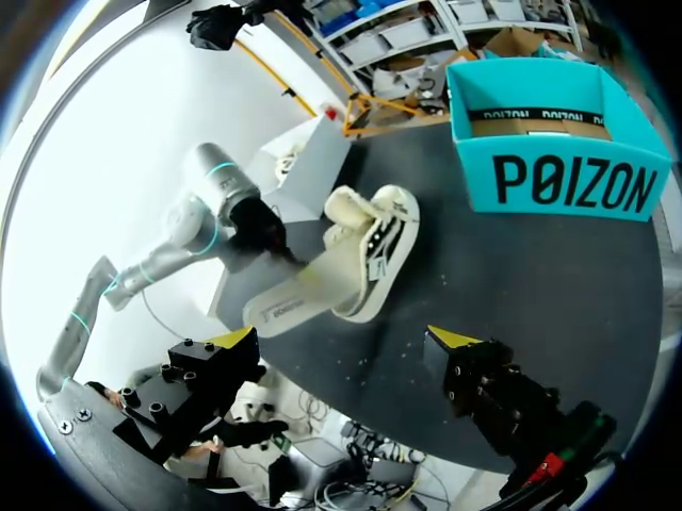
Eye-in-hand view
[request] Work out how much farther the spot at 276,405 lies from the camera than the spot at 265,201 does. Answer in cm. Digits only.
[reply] 74.4
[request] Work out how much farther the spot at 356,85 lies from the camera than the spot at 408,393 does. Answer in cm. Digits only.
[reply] 168.5
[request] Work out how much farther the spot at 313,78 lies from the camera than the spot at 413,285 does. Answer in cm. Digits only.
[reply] 138.0
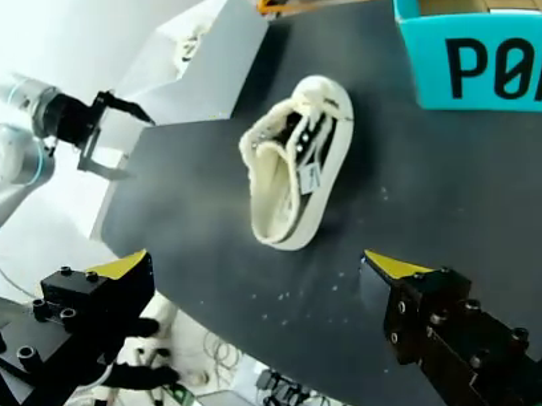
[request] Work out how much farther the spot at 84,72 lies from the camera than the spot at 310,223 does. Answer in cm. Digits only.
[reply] 86.8
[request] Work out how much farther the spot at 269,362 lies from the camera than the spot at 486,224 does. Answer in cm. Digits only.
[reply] 9.4
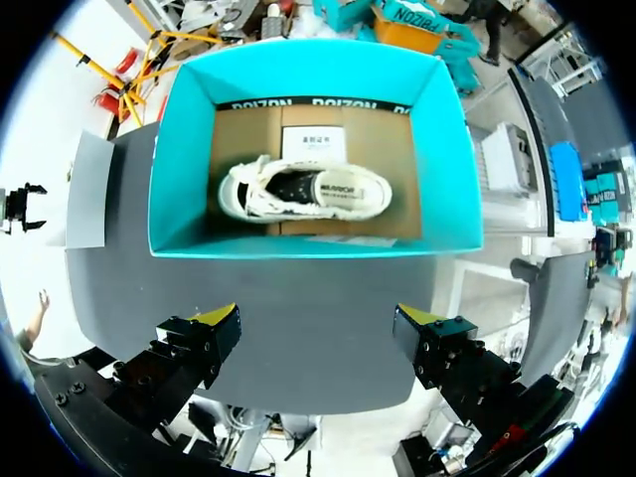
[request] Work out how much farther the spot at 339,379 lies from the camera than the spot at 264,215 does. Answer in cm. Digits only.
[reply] 8.1
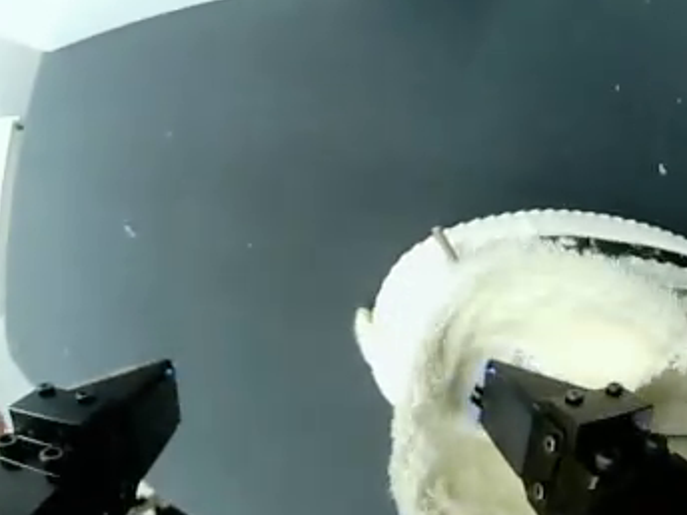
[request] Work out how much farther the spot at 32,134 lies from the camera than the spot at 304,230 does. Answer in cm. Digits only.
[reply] 13.7
